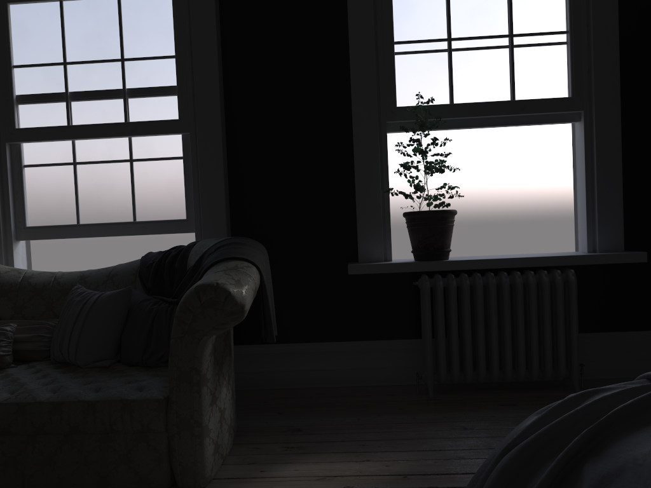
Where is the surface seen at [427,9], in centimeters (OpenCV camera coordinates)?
(72, -173, 396)

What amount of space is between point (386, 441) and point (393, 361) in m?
1.15

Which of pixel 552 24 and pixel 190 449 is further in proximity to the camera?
pixel 552 24

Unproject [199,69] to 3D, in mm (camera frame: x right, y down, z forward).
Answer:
(-895, -1318, 3999)

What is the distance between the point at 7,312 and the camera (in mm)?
3534

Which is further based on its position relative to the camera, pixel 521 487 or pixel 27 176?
pixel 27 176

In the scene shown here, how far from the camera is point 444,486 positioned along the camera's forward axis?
2472 millimetres

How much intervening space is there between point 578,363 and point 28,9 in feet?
15.0

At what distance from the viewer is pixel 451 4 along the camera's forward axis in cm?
395

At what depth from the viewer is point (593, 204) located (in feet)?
13.0

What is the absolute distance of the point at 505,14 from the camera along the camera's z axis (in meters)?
3.93

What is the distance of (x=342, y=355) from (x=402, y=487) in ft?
5.62

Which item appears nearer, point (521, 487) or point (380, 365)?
point (521, 487)

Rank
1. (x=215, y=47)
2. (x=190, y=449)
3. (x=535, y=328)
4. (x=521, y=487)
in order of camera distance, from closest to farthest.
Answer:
(x=521, y=487) < (x=190, y=449) < (x=535, y=328) < (x=215, y=47)

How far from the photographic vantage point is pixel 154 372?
2.94 meters

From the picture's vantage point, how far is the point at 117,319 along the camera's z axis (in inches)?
125

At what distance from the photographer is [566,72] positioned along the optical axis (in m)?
3.93

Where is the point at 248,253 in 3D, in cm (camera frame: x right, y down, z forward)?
(-40, -1, 291)

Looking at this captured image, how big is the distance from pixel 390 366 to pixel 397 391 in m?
0.21

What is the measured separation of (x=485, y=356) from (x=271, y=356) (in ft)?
5.02

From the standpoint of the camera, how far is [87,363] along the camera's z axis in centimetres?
308

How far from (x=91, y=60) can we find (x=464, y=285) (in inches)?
122

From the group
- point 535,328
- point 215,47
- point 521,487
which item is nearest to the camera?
point 521,487
